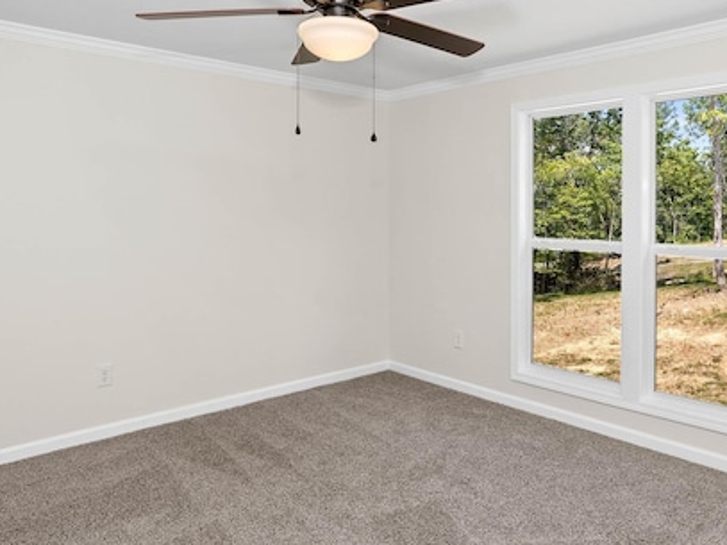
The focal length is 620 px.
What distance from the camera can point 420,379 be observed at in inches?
189

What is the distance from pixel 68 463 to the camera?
3453mm

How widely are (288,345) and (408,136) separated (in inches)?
72.6

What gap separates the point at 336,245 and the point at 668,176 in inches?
95.6

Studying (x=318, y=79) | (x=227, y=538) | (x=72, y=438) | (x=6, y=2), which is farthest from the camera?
(x=318, y=79)

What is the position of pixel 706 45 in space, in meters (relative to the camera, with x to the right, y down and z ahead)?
(1.73, -1.15, 2.99)

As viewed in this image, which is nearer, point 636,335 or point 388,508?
point 388,508

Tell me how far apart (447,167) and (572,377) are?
5.77 ft

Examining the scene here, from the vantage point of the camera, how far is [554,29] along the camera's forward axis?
313 cm

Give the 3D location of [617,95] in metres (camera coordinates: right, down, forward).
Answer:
(1.44, -1.01, 3.41)

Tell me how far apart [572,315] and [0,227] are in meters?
3.39

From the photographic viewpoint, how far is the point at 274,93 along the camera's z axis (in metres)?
4.39

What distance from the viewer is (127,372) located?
391 centimetres

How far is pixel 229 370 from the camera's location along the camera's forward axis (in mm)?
4318

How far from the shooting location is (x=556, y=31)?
3.16 metres

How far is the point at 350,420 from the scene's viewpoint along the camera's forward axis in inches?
155

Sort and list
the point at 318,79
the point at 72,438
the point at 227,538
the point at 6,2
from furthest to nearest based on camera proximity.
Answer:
the point at 318,79
the point at 72,438
the point at 6,2
the point at 227,538

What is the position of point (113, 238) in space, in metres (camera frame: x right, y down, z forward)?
(-1.45, -0.19, 3.83)

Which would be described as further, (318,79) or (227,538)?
(318,79)

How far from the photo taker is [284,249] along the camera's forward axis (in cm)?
453

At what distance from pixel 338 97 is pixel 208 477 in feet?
9.42

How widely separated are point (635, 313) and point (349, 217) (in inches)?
91.1

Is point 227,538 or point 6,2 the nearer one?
point 227,538
